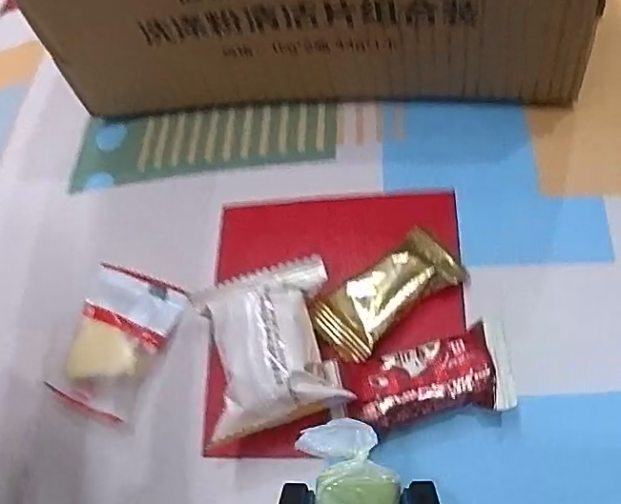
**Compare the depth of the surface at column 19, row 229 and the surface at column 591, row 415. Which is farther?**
The surface at column 19, row 229

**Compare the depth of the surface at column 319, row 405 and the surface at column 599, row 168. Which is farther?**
The surface at column 599, row 168

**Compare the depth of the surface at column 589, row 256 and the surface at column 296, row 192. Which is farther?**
The surface at column 296, row 192

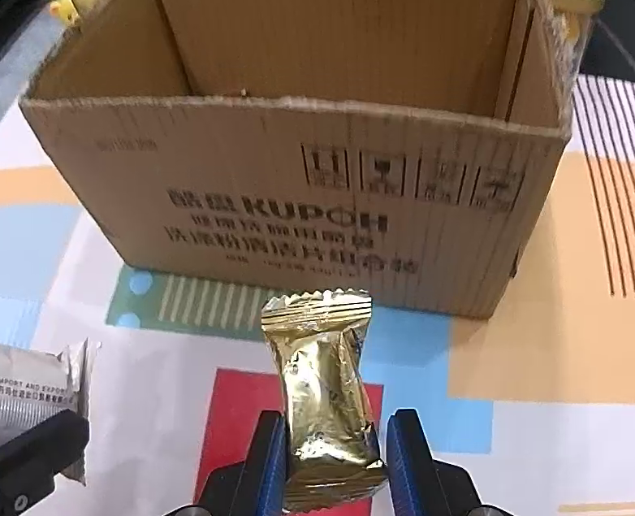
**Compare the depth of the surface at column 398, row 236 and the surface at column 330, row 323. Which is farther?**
The surface at column 398, row 236

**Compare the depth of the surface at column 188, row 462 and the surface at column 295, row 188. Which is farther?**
The surface at column 188, row 462

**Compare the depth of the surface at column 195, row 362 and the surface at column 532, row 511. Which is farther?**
The surface at column 195, row 362

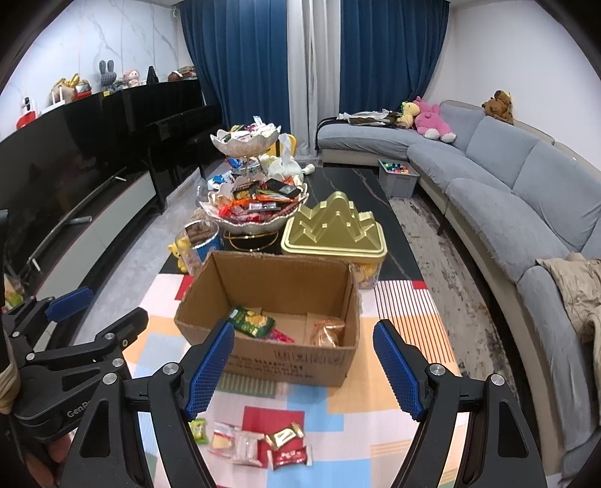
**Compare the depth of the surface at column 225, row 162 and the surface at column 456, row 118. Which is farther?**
The surface at column 225, row 162

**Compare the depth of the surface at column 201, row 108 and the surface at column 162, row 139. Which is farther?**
The surface at column 201, row 108

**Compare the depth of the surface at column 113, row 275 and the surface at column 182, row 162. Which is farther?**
The surface at column 182, row 162

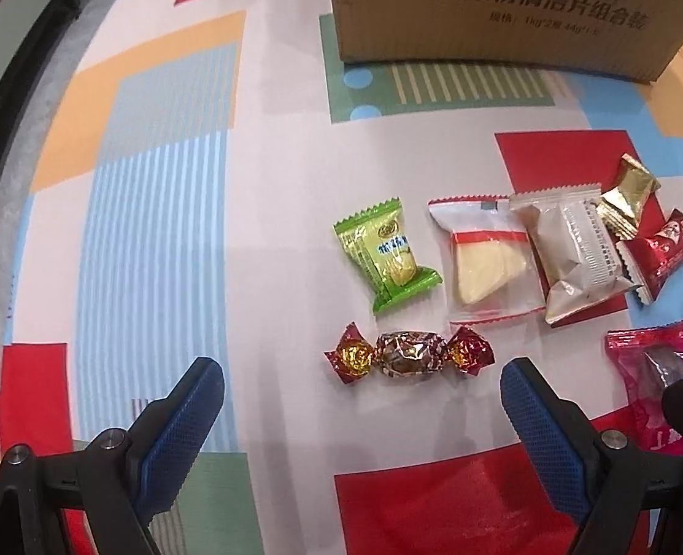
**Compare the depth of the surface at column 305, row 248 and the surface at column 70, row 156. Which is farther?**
The surface at column 70, row 156

